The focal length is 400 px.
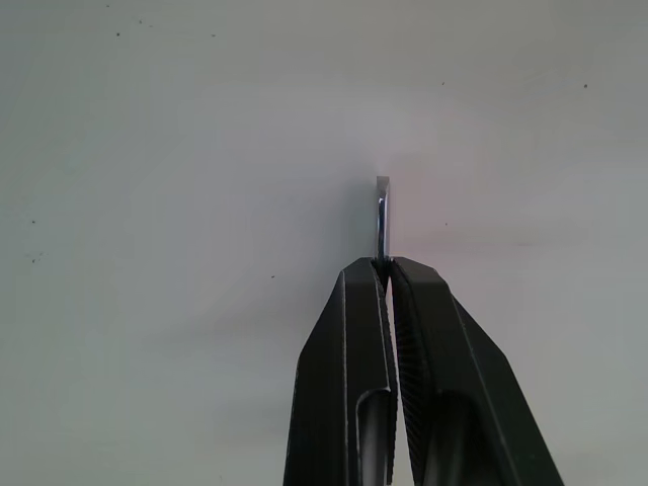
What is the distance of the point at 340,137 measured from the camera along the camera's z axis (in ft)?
0.339

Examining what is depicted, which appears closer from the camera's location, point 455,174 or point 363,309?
point 363,309

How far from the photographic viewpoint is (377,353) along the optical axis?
6.5 cm

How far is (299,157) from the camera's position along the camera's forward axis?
0.104 metres

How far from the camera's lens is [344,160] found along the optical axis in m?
0.105

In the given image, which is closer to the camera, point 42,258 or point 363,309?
point 363,309

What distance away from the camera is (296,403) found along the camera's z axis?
0.197 feet

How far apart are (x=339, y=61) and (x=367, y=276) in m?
0.055

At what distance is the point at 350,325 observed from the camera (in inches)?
2.70

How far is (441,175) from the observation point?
0.350 feet

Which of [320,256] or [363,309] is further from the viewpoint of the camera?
[320,256]

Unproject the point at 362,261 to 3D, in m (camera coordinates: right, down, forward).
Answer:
(0.010, 0.004, 0.093)

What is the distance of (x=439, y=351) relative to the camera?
0.065 metres

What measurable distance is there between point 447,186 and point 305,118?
1.64 inches

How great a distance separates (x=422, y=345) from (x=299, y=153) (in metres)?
0.059

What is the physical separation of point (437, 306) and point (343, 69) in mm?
64

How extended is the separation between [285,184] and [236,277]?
0.029 metres

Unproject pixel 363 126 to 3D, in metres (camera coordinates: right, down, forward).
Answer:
(0.011, -0.030, 0.103)

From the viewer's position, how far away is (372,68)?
0.101 meters

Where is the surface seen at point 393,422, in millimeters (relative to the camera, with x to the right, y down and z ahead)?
(12, 29, 63)

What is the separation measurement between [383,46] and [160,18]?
0.055 meters
